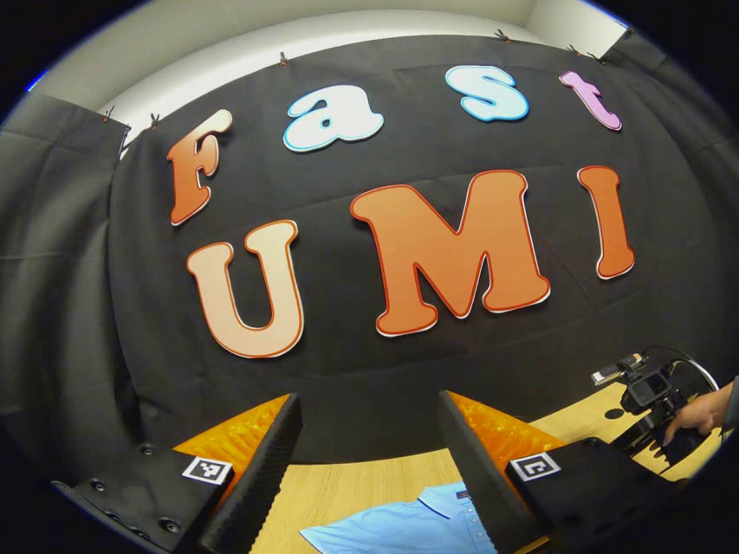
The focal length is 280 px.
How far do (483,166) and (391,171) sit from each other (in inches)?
8.01

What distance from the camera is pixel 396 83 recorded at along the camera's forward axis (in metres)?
0.56

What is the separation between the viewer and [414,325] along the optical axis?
0.54 metres

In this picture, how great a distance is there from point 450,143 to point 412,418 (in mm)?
709

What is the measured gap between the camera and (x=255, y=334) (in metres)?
0.57

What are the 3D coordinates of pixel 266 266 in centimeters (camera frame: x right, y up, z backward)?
(-22.3, 2.7, -57.2)

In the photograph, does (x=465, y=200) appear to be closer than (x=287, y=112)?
Yes

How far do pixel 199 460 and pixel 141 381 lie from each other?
2.687 feet

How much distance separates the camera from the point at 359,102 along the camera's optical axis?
0.57 m

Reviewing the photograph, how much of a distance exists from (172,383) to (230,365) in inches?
9.29

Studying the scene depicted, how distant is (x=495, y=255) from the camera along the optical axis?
1.676ft

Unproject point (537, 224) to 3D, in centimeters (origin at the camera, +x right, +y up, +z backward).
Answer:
(35.3, 12.7, -49.7)

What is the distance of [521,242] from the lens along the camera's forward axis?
1.642ft

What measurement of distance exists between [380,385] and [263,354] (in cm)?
27.1

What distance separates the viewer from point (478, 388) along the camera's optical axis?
53.6 centimetres

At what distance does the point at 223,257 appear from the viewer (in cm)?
58.9

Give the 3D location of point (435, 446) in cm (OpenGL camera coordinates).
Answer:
(16.4, -47.3, -55.1)

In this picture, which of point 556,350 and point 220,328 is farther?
point 220,328

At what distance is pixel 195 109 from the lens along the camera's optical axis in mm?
648

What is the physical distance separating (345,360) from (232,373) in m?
0.29
